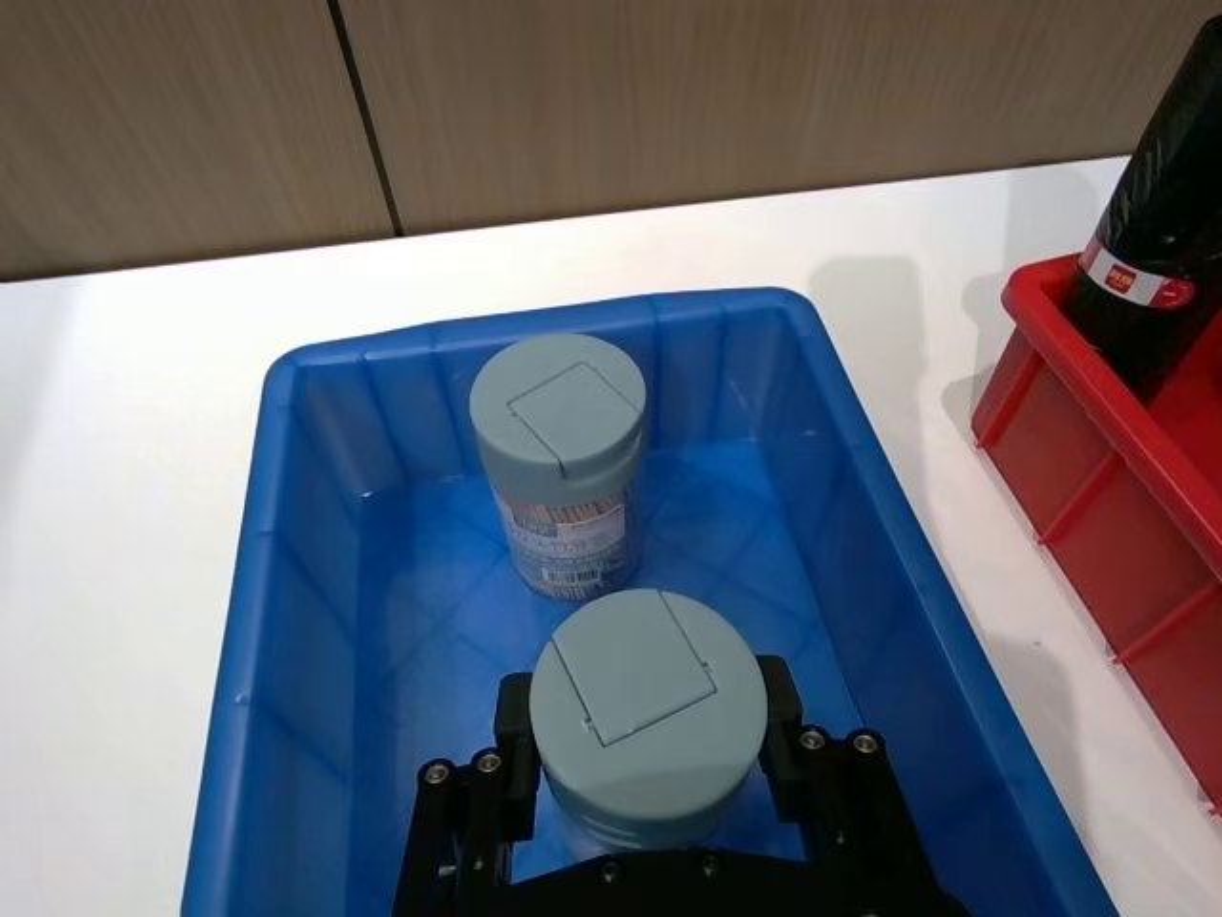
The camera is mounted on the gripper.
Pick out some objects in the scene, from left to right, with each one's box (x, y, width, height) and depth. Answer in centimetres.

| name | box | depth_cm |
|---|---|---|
| blue plastic bin | [183, 288, 932, 629] | 25.7 |
| red plastic bin | [972, 256, 250, 550] | 23.0 |
| black bottle | [1064, 15, 158, 384] | 22.1 |

